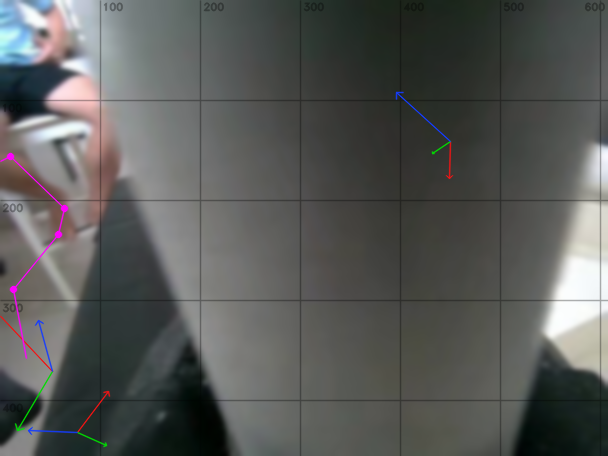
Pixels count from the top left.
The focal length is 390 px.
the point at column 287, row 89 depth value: 4.0 cm
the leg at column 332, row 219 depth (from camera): 4.5 cm
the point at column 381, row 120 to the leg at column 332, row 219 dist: 1.3 cm
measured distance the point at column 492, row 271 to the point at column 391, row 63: 2.8 cm
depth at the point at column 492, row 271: 4.8 cm
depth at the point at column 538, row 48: 3.8 cm
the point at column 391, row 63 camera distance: 3.8 cm
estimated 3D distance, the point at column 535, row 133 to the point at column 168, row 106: 4.1 cm
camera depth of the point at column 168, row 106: 4.3 cm
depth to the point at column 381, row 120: 4.0 cm
